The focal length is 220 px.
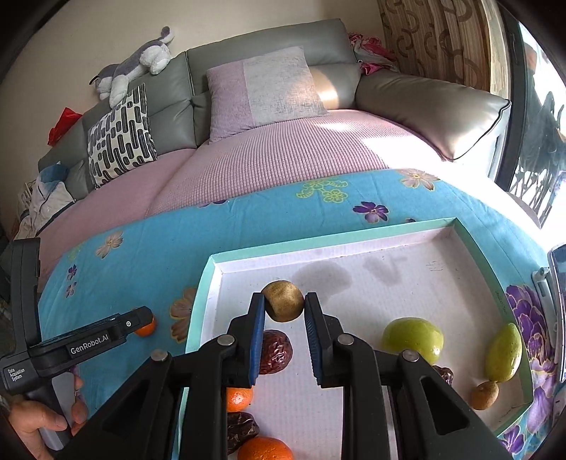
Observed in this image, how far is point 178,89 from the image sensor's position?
2.446ft

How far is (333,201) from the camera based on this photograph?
297mm

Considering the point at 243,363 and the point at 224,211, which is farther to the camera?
the point at 224,211

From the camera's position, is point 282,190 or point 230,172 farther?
point 230,172

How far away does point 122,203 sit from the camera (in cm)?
50.9

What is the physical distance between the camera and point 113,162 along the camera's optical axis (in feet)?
2.15

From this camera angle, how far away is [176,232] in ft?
1.06

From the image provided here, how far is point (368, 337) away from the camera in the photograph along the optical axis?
16.1 centimetres

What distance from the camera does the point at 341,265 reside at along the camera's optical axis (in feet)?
0.72

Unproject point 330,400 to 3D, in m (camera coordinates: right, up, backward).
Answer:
(0.037, -0.121, -0.132)

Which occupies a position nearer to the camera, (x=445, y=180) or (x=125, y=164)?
(x=445, y=180)

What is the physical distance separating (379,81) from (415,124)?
33.9 centimetres

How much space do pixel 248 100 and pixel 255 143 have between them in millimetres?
222

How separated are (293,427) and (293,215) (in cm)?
24.7

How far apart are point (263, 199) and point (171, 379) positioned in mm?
300

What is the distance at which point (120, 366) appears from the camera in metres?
0.17

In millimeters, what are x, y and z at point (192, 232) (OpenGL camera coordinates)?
(-138, 17, -314)
